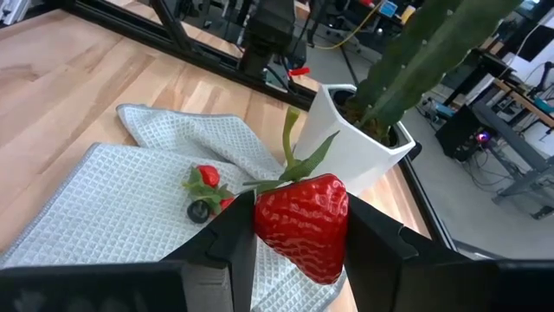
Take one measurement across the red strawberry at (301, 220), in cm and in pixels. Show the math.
True size ≈ 2.9 cm
Edges: (301, 180), (301, 270)
Size in pixels = 270 - 180 = 90 px
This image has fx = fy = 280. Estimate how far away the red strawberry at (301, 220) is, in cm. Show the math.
Distance = focal length · true size / size in pixels = 280 · 2.9 / 90 = 9.0 cm
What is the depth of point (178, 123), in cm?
38.5
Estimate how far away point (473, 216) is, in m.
2.367
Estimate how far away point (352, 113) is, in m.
0.360
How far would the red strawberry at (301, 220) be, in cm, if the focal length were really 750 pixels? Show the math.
Distance = focal length · true size / size in pixels = 750 · 2.9 / 90 = 24.2 cm
